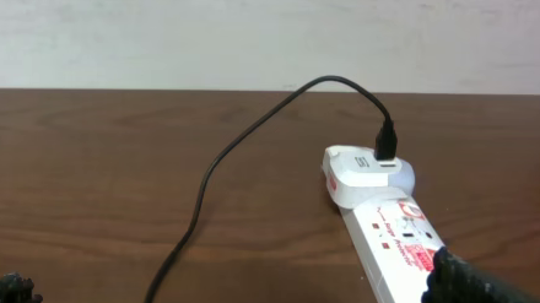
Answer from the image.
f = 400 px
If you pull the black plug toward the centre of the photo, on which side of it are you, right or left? left
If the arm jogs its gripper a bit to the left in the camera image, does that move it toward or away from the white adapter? away from
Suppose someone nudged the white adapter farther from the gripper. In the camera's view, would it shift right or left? right
